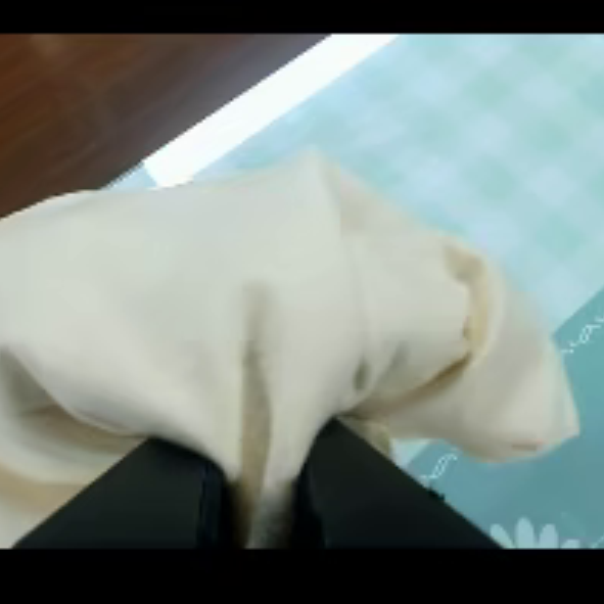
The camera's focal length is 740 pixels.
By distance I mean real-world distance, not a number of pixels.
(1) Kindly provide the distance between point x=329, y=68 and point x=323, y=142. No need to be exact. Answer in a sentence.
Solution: The segment joining point x=329, y=68 and point x=323, y=142 has a length of 9 centimeters.
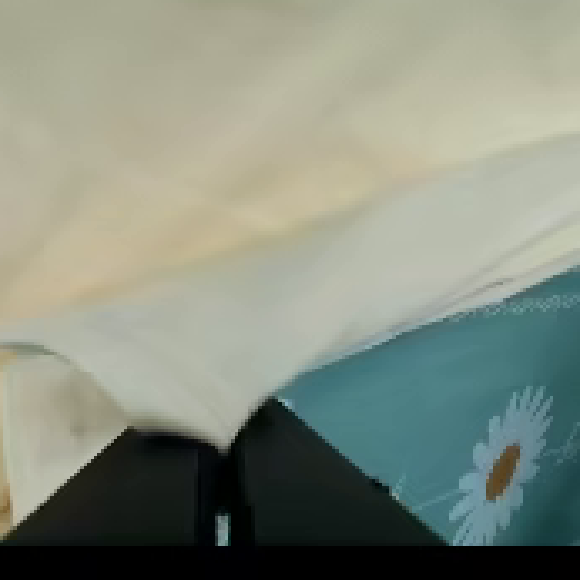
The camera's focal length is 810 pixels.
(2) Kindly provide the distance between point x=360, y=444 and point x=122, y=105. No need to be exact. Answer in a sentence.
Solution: The segment joining point x=360, y=444 and point x=122, y=105 has a length of 22 centimeters.
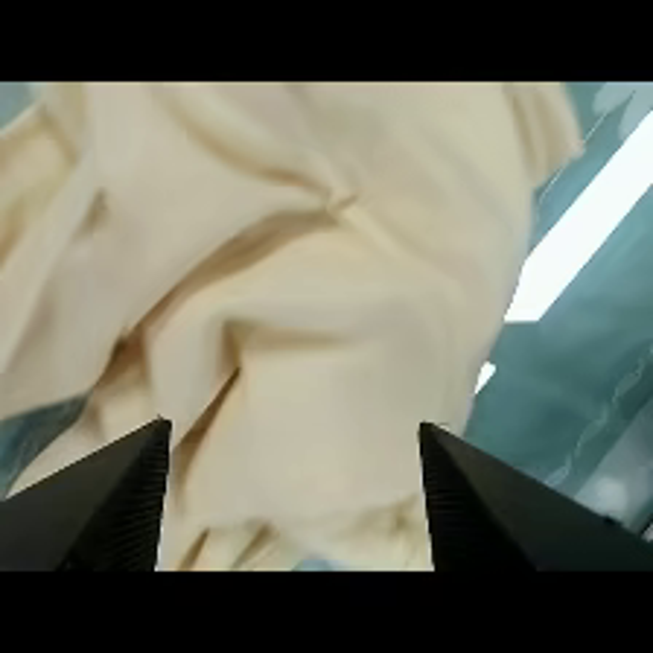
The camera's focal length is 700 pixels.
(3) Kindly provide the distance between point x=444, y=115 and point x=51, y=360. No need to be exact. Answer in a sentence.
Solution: The segment joining point x=444, y=115 and point x=51, y=360 has a length of 19 centimeters.
